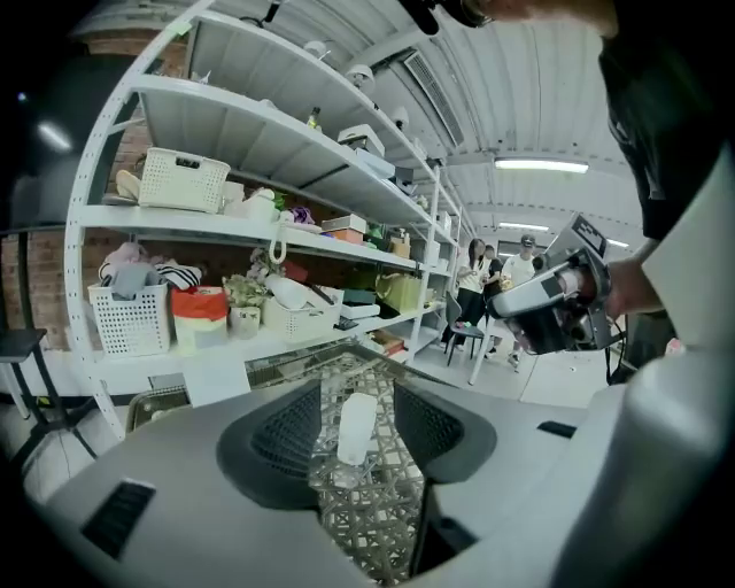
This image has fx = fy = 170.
Q: Which one is deeper in the image, pixel <278, 194> or the container @ <356, 427>?
A: pixel <278, 194>
Q: Is the aisle @ <496, 373> nearer the camera than pixel <471, 161>, or is it the reverse?
A: the aisle @ <496, 373>
Q: How far is pixel <473, 258> from where the picture was taken? Measure in feet.
A: 6.5 feet
